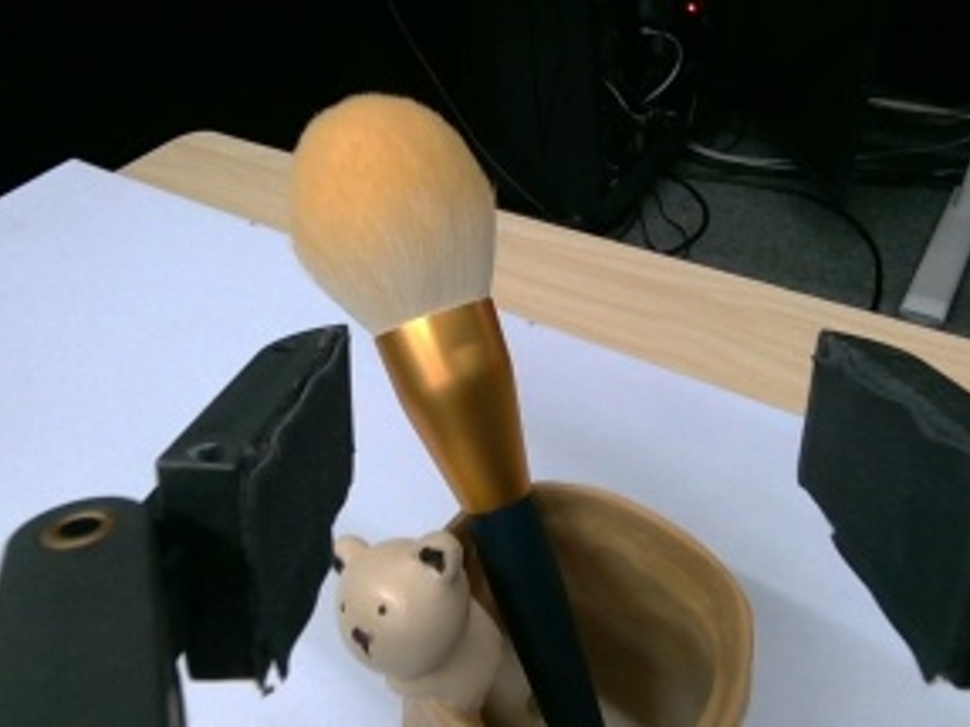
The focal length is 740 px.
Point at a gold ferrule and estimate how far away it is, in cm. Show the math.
Location: (444, 353)
Edge pixels: (432, 316), (495, 506)
Apparent size = sqrt((495 - 432)^2 + (506 - 316)^2) = 200 px
Physical size ≈ 4.2 cm
Distance from the camera = focal length * physical size / apparent size = 740 * 4.2 / 200 = 15.5 cm
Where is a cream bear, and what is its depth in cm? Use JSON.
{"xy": [420, 634], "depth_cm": 13.9}
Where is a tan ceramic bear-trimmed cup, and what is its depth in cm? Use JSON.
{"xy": [657, 600], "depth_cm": 18.3}
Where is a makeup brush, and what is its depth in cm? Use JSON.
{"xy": [390, 191], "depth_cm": 14.8}
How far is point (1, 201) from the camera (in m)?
0.494
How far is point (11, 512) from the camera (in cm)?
29.6
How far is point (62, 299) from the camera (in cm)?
40.3
